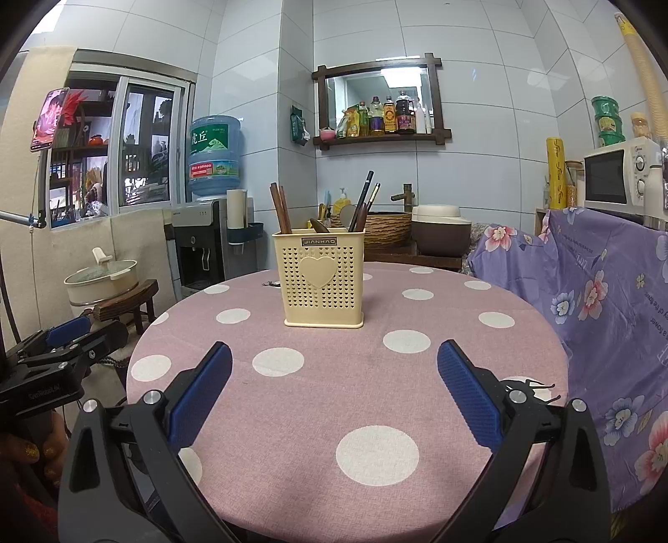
[request] In this picture, how far from the camera is the cream holder at column 320, row 281?
Options: 94 mm | 193 mm | 397 mm | 45 mm
[reply] 397 mm
[request] Of the two, the spot at column 357, row 303 and the spot at column 522, row 181, which is closest to the camera?
Options: the spot at column 357, row 303 | the spot at column 522, row 181
[reply] the spot at column 357, row 303
[request] Quick sanity check: the spot at column 288, row 149 more than 700 mm out from the camera?
Options: No | Yes
[reply] Yes
[request] I'd like to know the distance between the spot at column 522, row 181 and the cream holder at column 320, row 281.
Options: 1324 mm | 2499 mm
[reply] 1324 mm
[request] From where this photo was taken, how far away is the spot at column 180, row 173?
Options: 1130 mm | 1941 mm
[reply] 1130 mm
[request] How much distance lies between the spot at column 317, row 98 and the spot at column 357, row 303, point to point?
Options: 2774 mm | 1449 mm
[reply] 1449 mm
[request] Camera distance of the spot at column 513, row 177?
Options: 2066 mm | 1073 mm
[reply] 1073 mm
[request] What's the camera's distance to the spot at column 317, row 98?
Options: 1330 mm | 6297 mm | 2234 mm | 3751 mm
[reply] 1330 mm
